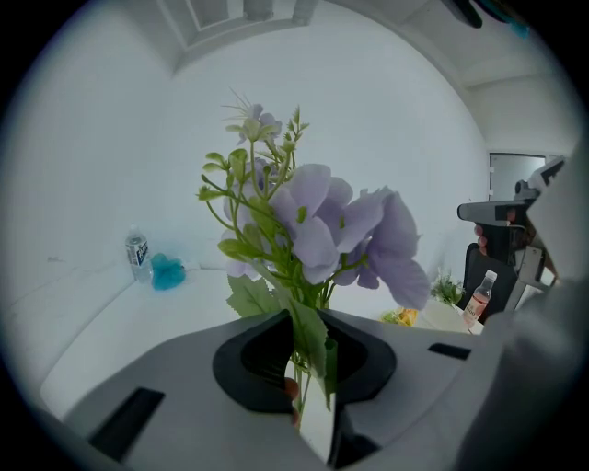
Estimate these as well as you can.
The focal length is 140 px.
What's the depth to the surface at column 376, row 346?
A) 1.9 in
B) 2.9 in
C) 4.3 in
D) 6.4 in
A)
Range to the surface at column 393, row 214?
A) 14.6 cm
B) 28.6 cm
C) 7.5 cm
C)
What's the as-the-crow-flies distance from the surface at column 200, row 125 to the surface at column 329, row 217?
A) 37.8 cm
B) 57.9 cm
B)
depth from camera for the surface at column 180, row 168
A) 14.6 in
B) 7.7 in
A)
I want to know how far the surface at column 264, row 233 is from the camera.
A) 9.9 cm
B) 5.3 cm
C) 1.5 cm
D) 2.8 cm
A)
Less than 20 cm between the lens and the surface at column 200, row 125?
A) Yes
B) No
B)
